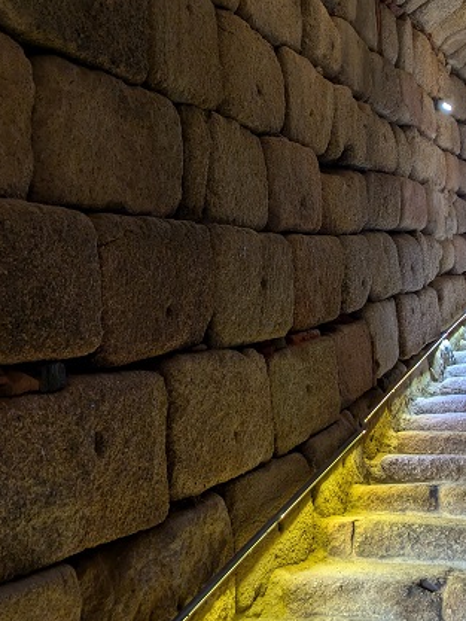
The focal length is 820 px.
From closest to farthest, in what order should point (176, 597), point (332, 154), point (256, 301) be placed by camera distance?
point (176, 597) < point (256, 301) < point (332, 154)

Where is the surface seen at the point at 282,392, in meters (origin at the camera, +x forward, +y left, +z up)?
(3.41, -0.20, -0.33)

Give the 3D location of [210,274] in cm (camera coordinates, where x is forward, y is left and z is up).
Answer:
(287, 8, 13)

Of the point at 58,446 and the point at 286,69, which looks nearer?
the point at 58,446

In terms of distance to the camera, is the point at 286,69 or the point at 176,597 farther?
the point at 286,69

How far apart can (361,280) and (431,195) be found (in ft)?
6.42

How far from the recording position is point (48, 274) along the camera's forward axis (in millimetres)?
2084

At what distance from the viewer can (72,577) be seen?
2131 mm

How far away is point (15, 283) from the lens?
6.53 feet

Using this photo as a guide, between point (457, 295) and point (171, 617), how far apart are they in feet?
15.7

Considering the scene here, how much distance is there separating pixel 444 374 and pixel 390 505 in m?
2.14

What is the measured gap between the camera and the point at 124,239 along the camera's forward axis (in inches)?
94.8

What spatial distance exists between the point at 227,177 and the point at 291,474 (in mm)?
1261

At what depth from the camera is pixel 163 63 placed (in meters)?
2.67

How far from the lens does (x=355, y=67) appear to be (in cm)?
461

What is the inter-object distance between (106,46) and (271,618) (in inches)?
84.5

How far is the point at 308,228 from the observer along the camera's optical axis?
12.5 feet

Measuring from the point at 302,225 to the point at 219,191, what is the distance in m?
0.82

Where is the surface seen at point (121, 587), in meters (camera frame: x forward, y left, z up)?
(2.35, 0.31, -0.77)

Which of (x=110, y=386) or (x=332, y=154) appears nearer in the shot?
(x=110, y=386)

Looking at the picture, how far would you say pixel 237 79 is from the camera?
3180 mm

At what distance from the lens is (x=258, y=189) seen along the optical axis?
3.29m

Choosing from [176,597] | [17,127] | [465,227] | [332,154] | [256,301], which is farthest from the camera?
[465,227]
